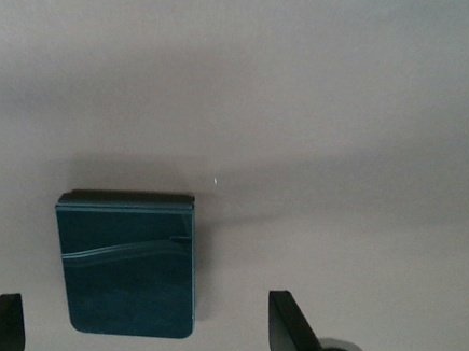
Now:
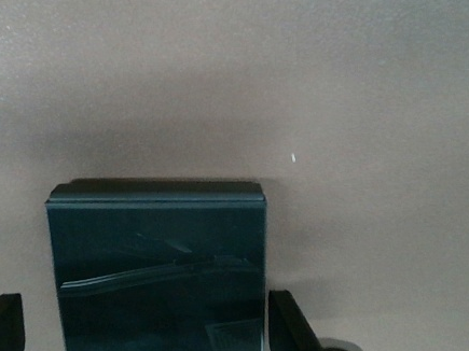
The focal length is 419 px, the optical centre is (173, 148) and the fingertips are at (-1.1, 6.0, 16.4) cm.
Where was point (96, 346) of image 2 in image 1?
[87, 297]
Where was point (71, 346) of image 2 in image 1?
[71, 297]
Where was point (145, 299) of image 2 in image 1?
[119, 268]
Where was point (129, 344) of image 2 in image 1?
[109, 296]
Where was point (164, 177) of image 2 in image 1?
[133, 190]
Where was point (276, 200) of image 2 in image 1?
[206, 207]
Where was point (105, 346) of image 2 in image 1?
[93, 297]
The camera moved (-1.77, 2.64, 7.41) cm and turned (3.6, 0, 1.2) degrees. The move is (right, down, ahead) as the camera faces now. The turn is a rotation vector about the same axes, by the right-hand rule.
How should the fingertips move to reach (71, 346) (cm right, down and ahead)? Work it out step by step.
Match in image 1: (71, 297)
Lens distortion: small
With the camera's turn undone = (71, 297) rotated by (-3.6, 0, -1.2) degrees = (72, 330)
Disparity in y = 330 − 346 = -16 px
Pixels from centre = 330 − 148 = 182 px
Depth = (focal length × move down − pixels from centre × move ahead) / disparity = (419 × 2.64 − 182 × 7.41) / (-16) = (1106.16 − 1348.62) / (-16) = -242.46 / (-16) = 15.2 cm
Right of the camera = (x − centre x) × depth / focal length = (71 − 173) × 15.2 / 419 = -3.7 cm
Down from the camera = (y − centre y) × depth / focal length = (346 − 148) × 15.2 / 419 = 7.2 cm
Offset = (right, down, depth) − fingertips = (-3.7, 7.2, 15.2) − (-1.1, 6.0, 16.4) = (-2.6, 1.2, -1.2) cm
If I closed now, would that point be between the fingertips? maybe
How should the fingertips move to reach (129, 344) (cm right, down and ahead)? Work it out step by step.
Match in image 1: (109, 296)
Lens distortion: small, but the parallax is too slight for a reliable depth
Depth by eye ≈ 14.4 cm
Right of the camera = (x − centre x) × depth / focal length = (129 − 173) × 14.4 / 419 = -1.5 cm
Down from the camera = (y − centre y) × depth / focal length = (344 − 148) × 14.4 / 419 = 6.7 cm
Offset = (right, down, depth) − fingertips = (-1.5, 6.7, 14.4) − (-1.1, 6.0, 16.4) = (-0.4, 0.7, -2.0) cm
If I closed now, would that point be between the fingertips? yes
